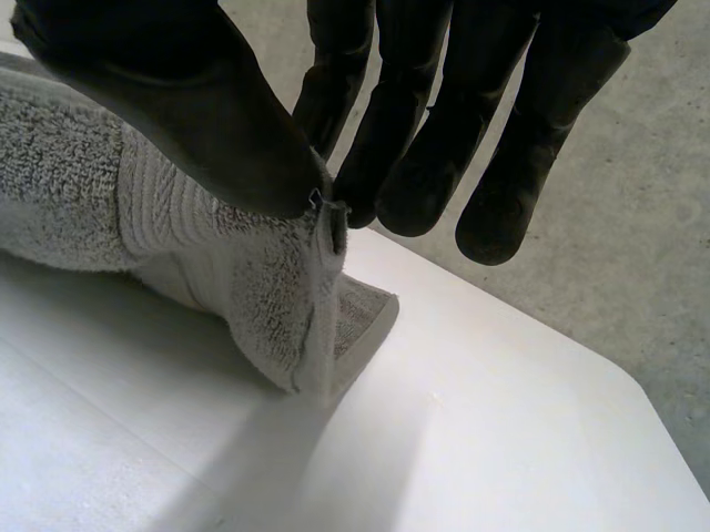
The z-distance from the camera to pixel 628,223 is 0.603 m.
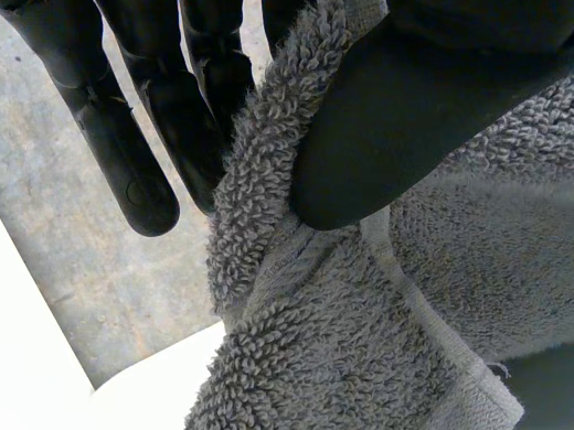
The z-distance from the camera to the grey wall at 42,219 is 0.616 m.
